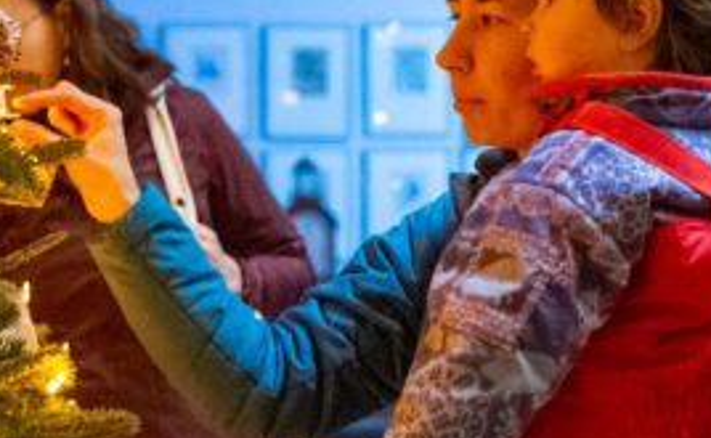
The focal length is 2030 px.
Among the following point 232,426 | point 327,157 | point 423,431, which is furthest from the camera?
point 327,157

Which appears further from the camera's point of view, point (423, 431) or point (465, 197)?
point (465, 197)

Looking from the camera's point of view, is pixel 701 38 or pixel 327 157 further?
pixel 327 157

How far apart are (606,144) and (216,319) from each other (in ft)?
1.37

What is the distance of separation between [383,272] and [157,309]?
0.87 feet

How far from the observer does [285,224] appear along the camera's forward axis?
11.5 ft

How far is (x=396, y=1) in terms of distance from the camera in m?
10.8

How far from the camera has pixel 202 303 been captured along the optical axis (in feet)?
6.12

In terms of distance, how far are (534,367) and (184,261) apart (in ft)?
1.34

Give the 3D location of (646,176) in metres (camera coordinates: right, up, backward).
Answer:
(0.24, 0.03, -1.66)

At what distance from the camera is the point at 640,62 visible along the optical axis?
1780mm

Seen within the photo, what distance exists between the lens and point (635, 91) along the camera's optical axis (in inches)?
68.2

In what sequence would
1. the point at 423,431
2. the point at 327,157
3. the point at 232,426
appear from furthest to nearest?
1. the point at 327,157
2. the point at 232,426
3. the point at 423,431

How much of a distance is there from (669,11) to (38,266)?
1.66m

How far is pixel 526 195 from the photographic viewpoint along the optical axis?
1.63 metres

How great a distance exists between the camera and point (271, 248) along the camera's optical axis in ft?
11.4

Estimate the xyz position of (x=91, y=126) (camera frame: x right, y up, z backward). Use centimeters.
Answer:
(-24, 9, -188)

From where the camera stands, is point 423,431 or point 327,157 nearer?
point 423,431

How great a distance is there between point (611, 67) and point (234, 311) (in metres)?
0.41

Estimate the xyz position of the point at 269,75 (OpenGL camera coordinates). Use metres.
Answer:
(-0.45, 0.75, -10.67)

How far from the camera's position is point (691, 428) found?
5.46 ft

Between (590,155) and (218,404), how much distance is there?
46 cm

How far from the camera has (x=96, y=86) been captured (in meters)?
3.22
